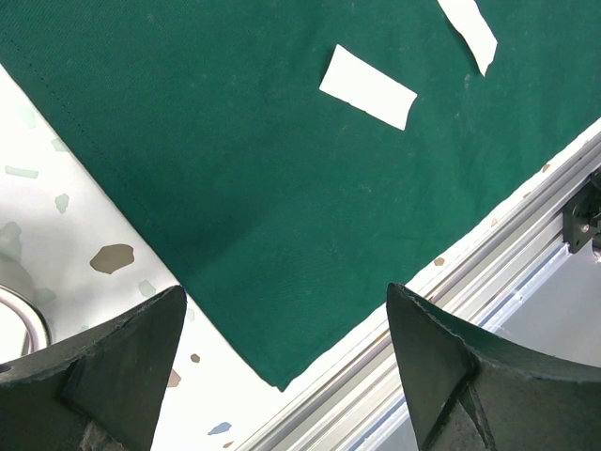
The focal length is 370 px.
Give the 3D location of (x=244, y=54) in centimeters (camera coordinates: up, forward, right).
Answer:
(8.1, 17.0, -2.9)

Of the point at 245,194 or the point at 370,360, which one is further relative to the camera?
the point at 370,360

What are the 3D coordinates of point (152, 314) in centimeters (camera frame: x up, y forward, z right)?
(-2.7, 11.5, -4.8)

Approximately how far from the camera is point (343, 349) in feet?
0.912

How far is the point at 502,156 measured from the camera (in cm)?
29.6

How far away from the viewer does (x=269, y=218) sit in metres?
0.206

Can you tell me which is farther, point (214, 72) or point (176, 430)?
point (176, 430)

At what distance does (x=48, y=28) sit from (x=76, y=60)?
12 millimetres

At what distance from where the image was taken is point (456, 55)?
23.7cm

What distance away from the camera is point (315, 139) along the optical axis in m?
0.204

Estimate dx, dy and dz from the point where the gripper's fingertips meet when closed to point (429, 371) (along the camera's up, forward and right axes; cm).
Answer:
(-1.5, -4.7, 4.3)

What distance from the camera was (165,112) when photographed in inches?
6.36

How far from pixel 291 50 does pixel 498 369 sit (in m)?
0.167

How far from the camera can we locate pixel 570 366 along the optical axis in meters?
0.067

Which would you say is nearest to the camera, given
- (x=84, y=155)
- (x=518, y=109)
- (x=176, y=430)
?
(x=84, y=155)

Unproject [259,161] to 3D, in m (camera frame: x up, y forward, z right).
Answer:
(0.035, 0.191, -0.024)

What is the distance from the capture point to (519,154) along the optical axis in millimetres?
307

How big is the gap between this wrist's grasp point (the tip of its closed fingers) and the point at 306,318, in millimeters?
103

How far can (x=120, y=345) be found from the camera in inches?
3.69

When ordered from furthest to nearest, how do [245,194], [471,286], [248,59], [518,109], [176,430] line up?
[471,286], [518,109], [176,430], [245,194], [248,59]

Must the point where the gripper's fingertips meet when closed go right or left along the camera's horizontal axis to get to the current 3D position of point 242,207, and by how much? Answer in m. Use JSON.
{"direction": "left", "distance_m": 0.026}

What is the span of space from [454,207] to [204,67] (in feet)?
0.690

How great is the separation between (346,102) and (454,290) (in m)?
0.209

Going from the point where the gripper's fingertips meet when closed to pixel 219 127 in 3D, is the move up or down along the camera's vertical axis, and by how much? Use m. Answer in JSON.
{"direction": "up", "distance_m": 0.073}

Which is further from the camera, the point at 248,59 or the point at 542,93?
the point at 542,93

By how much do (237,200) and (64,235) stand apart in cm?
7.9
